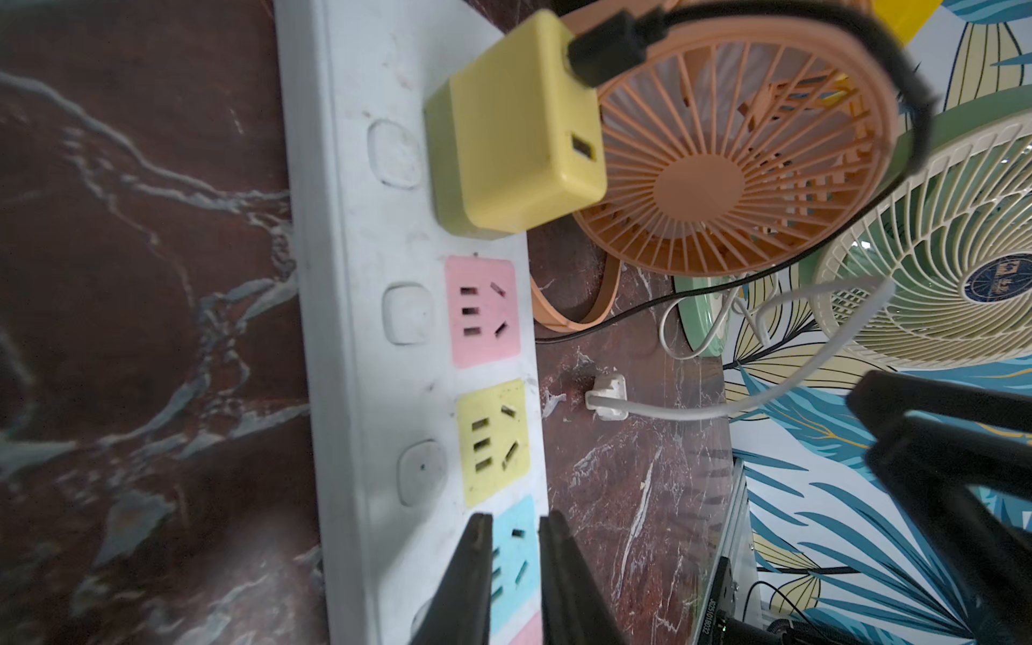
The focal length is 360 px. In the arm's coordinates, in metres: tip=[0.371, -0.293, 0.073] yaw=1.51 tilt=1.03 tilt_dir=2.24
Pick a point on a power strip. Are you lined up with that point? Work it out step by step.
Power strip: at (417, 319)
Spot straight below the gripper: (452, 505)
Gap right in the image ≈ -0.018 m
Gap up in the image ≈ 0.052 m
Image right, in the arm's axes = (cos(yaw), sin(yaw)) = (cos(1.51), sin(1.51)) = (0.061, 0.998)
Image up, in the arm's axes = (-sin(yaw), cos(yaw)) = (-0.998, 0.061)
Move = gap right × image right + gap up × image up = -0.018 × (0.061, 0.998) + 0.052 × (-0.998, 0.061) = (-0.053, -0.015) m
Target = tip + move = (0.371, -0.293) + (-0.053, -0.015) = (0.318, -0.308) m
Length of the move = √((-0.053)² + (-0.015)²) = 0.055 m
Lined up (within 0.02 m)? 0.055 ≥ 0.02, so no
